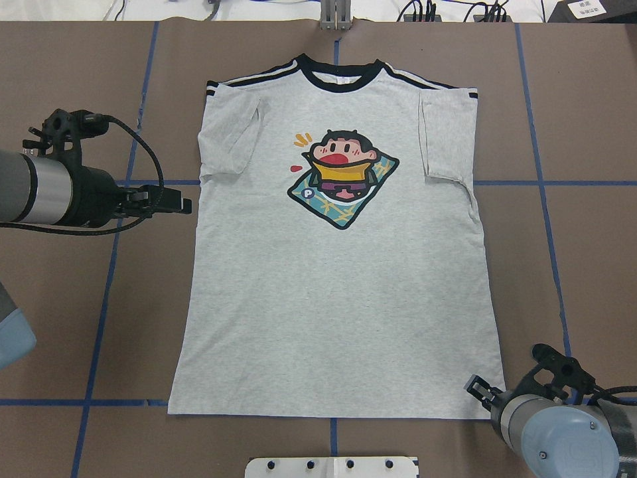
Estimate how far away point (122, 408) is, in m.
0.753
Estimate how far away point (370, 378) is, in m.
0.769
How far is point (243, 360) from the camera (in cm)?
77.6
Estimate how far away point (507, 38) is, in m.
1.030
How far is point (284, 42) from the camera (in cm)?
102.3
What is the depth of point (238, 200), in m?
0.873
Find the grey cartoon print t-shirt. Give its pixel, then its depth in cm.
(337, 265), 83.7 cm
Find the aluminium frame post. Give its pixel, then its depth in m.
(335, 14), 0.991 m
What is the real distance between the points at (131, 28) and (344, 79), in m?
0.493
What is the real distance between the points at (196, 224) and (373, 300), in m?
0.357
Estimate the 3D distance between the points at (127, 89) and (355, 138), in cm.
49.2
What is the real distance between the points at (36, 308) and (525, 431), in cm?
79.3
